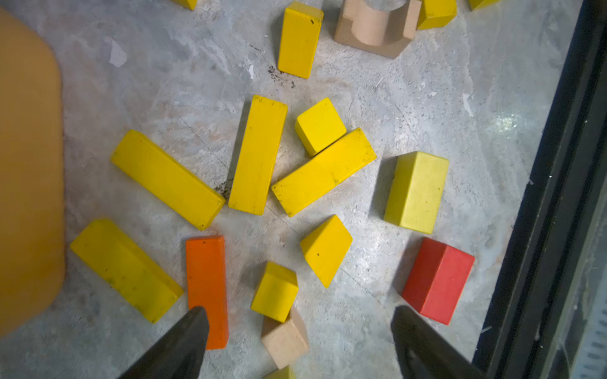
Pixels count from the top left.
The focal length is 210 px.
If the wrist camera rolled 180 degrees about its lens axis, on which side of the cube at <441, 269> would the orange block at <205, 250> appear, left or right?
right

If the items were numbered upward starting from the bottom of the picture, which of the cube at <441, 269> or the yellow bar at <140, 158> gets the larger number?
the yellow bar

Left or right: which direction should I push the yellow bar to widen its gap from the photo's centre line?
left

From the camera's view, does putting your hand on the left side of the cube at <441, 269> and pushing move the cube at <441, 269> toward the yellow bar?
no

